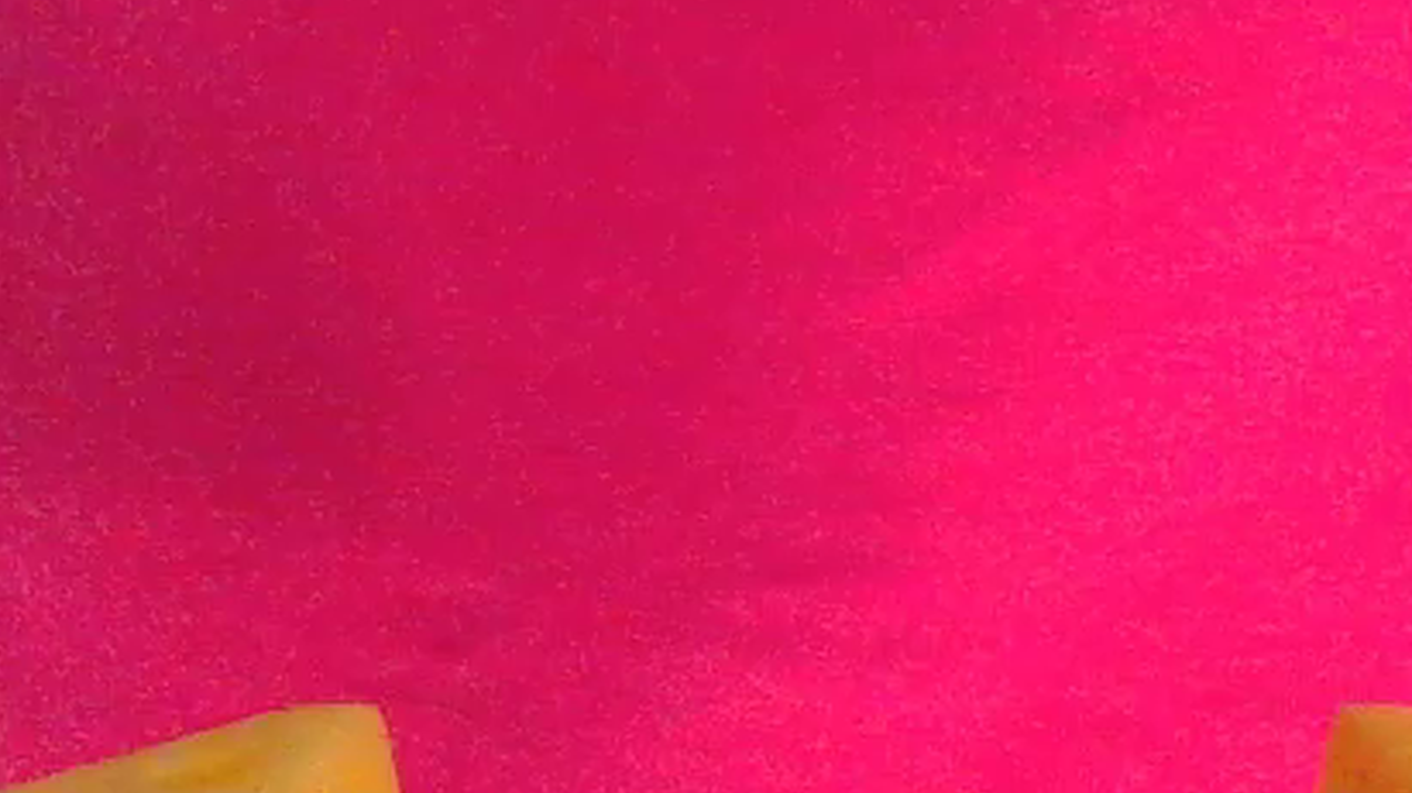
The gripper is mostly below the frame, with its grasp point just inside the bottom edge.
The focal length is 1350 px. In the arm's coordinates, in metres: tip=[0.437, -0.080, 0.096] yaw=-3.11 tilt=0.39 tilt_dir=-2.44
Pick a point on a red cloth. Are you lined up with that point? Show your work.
Red cloth: at (860, 156)
Spot straight below the gripper: (667, 457)
Gap right in the picture: about 0.023 m
Gap up in the picture: about 0.035 m
Picture right, in the arm's axes = (cos(yaw), sin(yaw)) = (cos(-3.11), sin(-3.11)) = (-1.000, -0.032)
Picture up, in the arm's axes = (-sin(yaw), cos(yaw)) = (0.032, -1.000)
Move = gap right * picture right + gap up * picture up = 0.023 * (-1.000, -0.032) + 0.035 * (0.032, -1.000) = (-0.022, -0.036) m
New position = tip + move = (0.437, -0.080) + (-0.022, -0.036) = (0.415, -0.116) m
Distance to move = sqrt((-0.022)^2 + (-0.036)^2) = 0.042 m
Lined up (within 0.02 m)? 0.042 >= 0.02, so no
